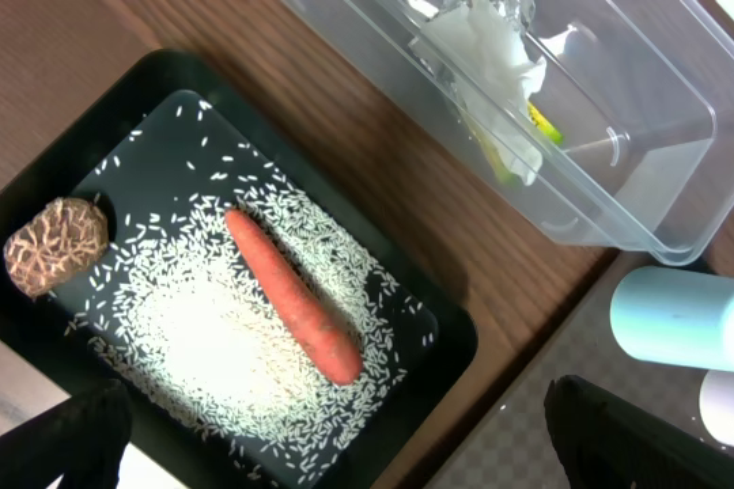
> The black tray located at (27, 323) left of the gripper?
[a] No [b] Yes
b
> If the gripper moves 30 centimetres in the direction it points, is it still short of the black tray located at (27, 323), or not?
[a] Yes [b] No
b
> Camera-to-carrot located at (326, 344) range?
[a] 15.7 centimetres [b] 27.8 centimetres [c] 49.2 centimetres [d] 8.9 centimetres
b
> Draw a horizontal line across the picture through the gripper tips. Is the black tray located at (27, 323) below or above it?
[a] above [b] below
a
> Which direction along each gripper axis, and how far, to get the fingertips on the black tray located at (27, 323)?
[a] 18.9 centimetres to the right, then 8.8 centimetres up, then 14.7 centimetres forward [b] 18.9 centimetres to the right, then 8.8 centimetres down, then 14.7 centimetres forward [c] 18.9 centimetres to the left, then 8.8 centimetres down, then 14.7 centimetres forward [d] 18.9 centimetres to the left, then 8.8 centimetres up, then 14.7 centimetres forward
c
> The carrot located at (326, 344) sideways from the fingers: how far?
0.7 centimetres to the left
